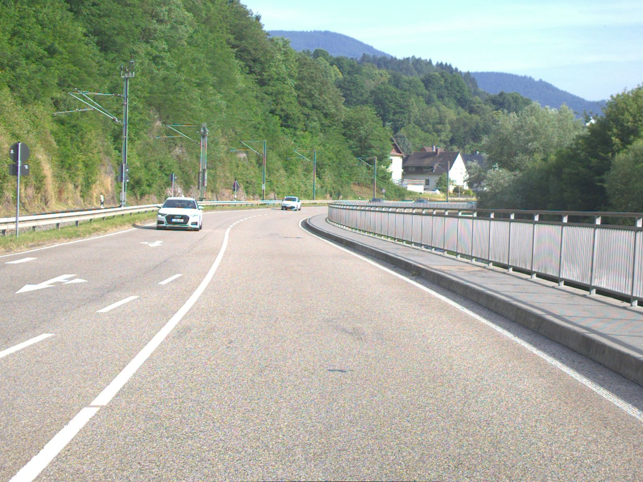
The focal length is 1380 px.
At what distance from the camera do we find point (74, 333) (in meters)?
14.1

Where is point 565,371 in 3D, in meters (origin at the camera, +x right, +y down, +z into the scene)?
(2.06, 1.09, 11.62)

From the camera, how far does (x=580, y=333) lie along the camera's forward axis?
1418 centimetres

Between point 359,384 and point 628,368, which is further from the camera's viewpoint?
point 628,368

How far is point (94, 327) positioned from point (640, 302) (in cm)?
667

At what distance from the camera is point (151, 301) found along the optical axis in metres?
18.1

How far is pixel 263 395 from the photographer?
10057 mm

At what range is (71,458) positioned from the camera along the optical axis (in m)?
7.69

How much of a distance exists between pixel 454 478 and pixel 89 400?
330 centimetres

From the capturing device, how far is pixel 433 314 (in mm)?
16946

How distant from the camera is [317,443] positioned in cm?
814

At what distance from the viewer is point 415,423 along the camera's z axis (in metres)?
8.95

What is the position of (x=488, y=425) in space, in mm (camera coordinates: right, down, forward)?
(1075, 1186, 8889)

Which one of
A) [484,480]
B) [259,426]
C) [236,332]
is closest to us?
[484,480]

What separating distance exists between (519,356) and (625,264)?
6.49 m

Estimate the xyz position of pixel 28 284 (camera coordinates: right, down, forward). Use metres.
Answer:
(-4.39, 0.65, 20.66)

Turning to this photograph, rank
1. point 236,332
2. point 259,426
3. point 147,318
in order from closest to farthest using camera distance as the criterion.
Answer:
point 259,426 < point 236,332 < point 147,318

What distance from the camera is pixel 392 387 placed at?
10.5 m

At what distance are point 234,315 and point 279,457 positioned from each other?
865cm

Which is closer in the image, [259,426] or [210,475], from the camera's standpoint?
[210,475]

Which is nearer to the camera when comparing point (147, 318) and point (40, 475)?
point (40, 475)

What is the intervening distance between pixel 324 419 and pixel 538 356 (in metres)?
4.04

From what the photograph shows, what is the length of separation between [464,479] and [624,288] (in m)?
12.5
